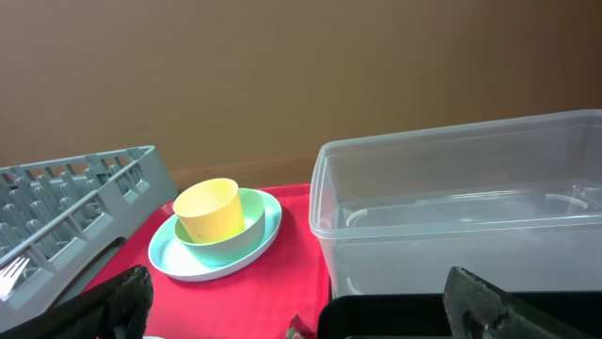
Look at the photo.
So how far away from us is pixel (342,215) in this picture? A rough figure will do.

~16 inches

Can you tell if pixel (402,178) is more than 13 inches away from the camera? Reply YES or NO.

YES

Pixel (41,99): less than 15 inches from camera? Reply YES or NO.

NO

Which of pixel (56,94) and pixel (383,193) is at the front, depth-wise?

pixel (383,193)

